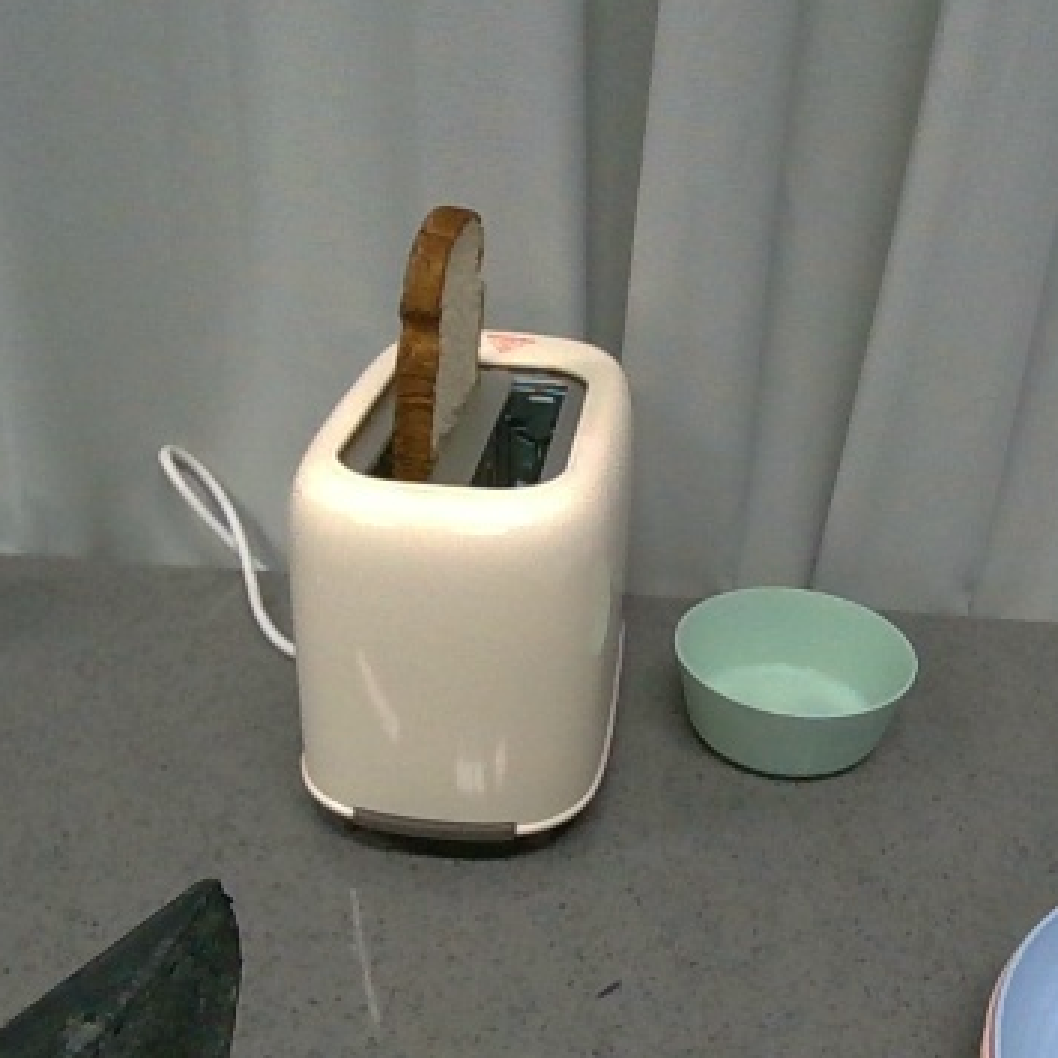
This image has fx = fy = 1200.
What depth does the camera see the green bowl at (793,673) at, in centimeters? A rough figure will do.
64 cm
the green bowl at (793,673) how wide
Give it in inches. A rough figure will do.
4 in
